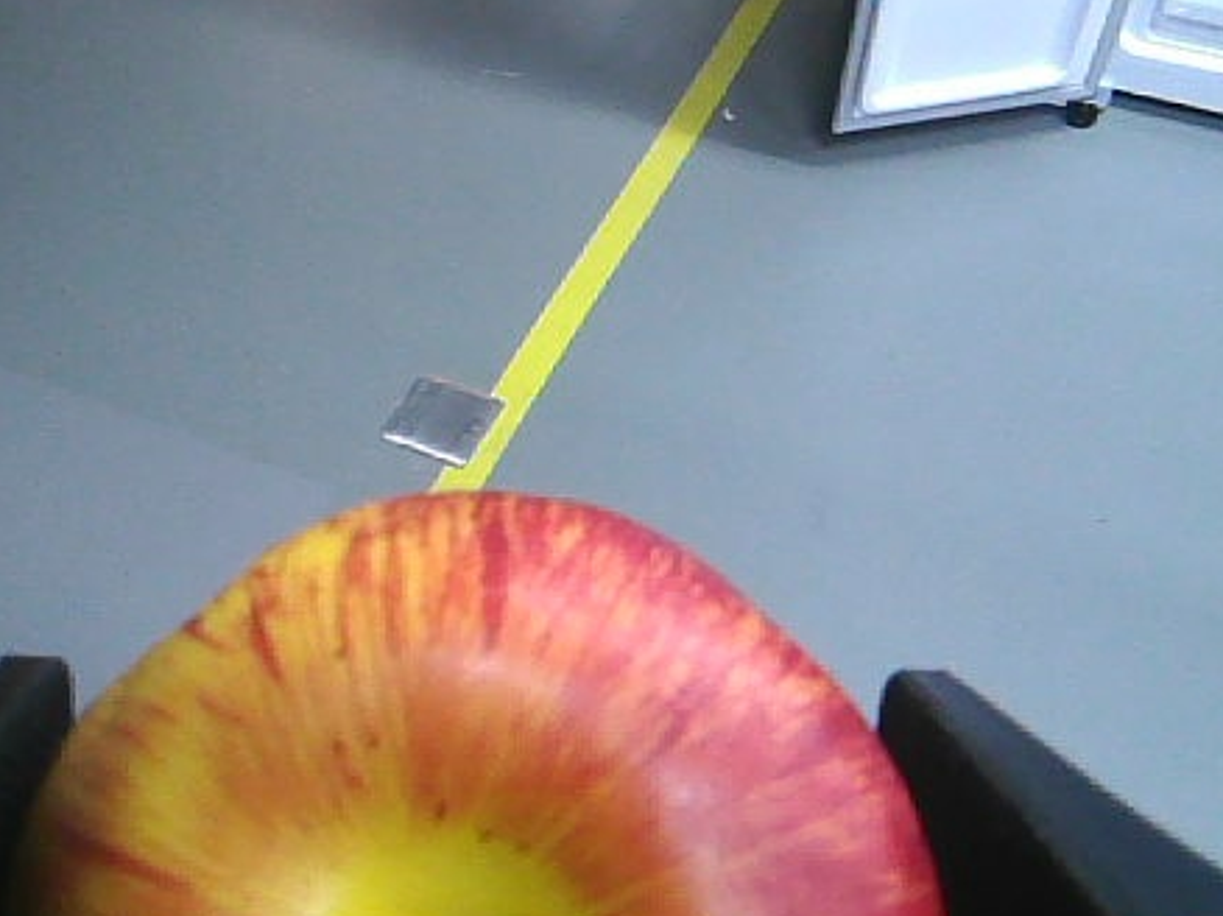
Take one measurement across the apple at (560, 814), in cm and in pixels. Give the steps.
True span ≈ 6.6 cm
Endpoints: (32, 814), (914, 814)
Span in the image = 914 − 32 = 882 px
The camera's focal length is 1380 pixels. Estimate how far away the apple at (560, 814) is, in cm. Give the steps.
Distance from the camera = focal length × true span / span in the image = 1380 × 6.6 / 882 = 10.3 cm
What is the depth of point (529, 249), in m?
1.851
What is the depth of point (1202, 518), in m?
1.511
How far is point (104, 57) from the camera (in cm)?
220.4
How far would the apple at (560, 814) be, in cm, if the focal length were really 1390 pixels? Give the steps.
Distance from the camera = focal length × true span / span in the image = 1390 × 6.6 / 882 = 10.4 cm
